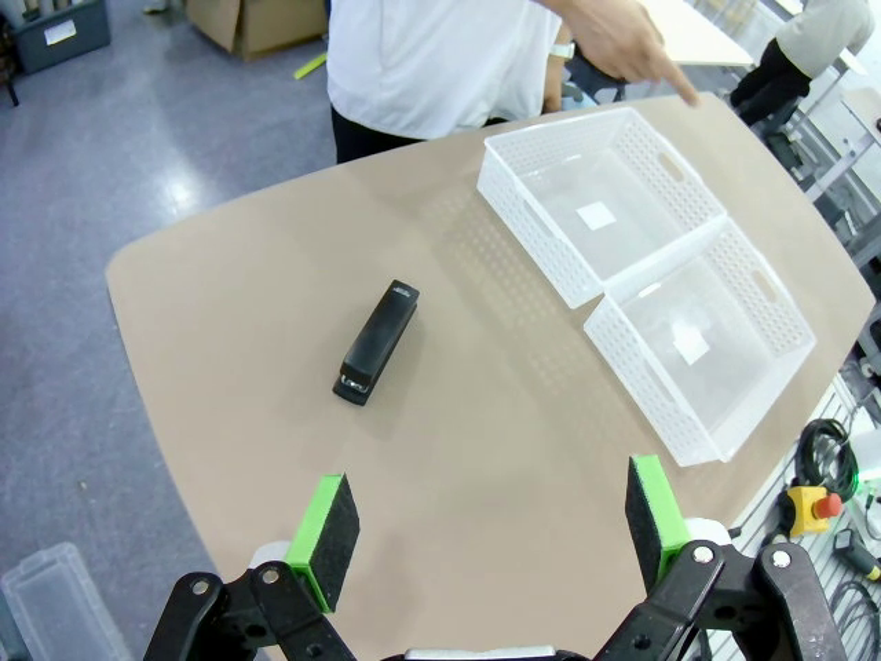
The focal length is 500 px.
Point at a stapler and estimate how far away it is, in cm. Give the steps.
Pixel: (379, 340)
Edge pixels: (345, 398), (406, 284)
Size in pixels = √((406 - 345)² + (398 - 284)²) = 129 px
Physical size ≈ 11.9 cm
Distance from the camera = focal length · physical size / size in pixels = 500 · 11.9 / 129 = 46.1 cm
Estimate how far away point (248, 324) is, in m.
0.451
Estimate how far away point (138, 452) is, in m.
1.143
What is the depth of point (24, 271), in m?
1.262
